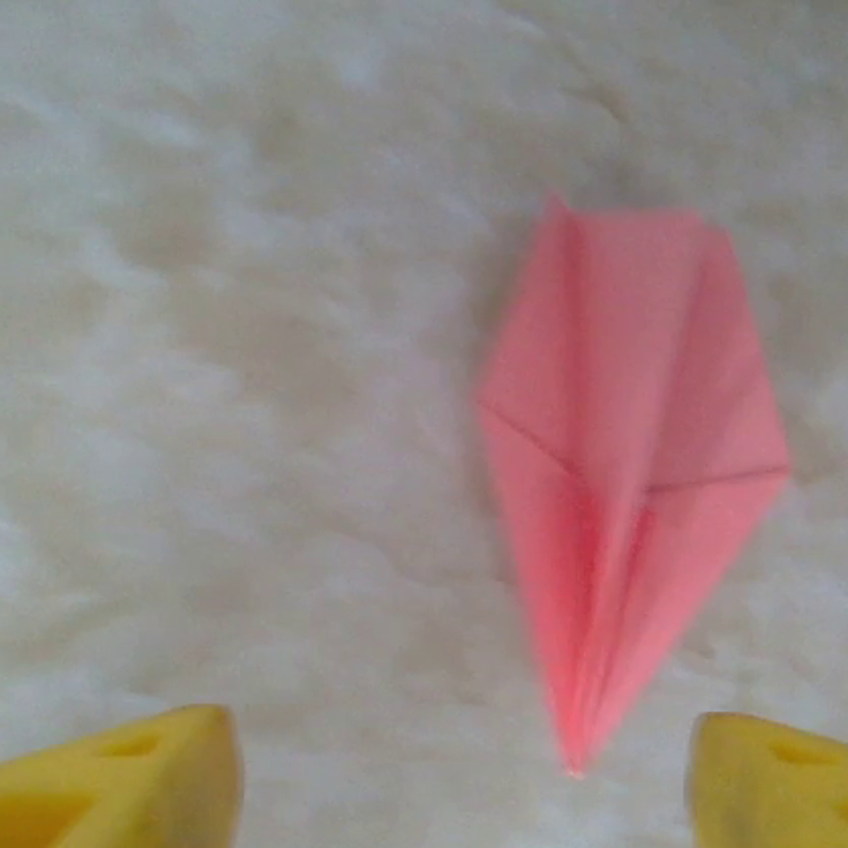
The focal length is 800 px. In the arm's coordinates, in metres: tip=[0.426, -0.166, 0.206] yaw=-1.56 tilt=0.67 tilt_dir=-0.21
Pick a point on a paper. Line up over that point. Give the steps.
Paper: at (631, 426)
Spot straight below the gripper: (369, 662)
Gap right in the picture ≈ 0.083 m
Gap up in the picture ≈ 0.079 m
Picture right, in the arm's axes = (cos(yaw), sin(yaw)) = (cos(-1.56), sin(-1.56)) = (0.011, -1.000)
Picture up, in the arm's axes = (-sin(yaw), cos(yaw)) = (1.000, 0.011)
Move = gap right × picture right + gap up × picture up = 0.083 × (0.011, -1.000) + 0.079 × (1.000, 0.011) = (0.080, -0.082) m
New position = tip + move = (0.426, -0.166) + (0.080, -0.082) = (0.506, -0.248) m
Length of the move = √(0.080² + (-0.082)²) = 0.115 m
Lined up before moving (within 0.02 m)? 0.115 ≥ 0.02, so no
